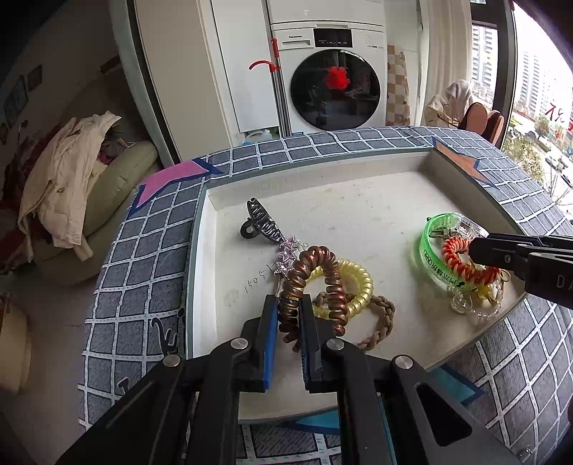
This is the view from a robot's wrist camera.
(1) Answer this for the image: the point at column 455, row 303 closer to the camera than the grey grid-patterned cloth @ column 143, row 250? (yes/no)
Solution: Yes
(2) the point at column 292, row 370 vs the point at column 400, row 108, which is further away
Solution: point at column 400, row 108
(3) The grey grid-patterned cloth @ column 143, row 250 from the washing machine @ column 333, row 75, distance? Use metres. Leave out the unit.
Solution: 1.17
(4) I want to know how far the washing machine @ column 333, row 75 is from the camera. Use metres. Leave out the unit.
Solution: 0.88
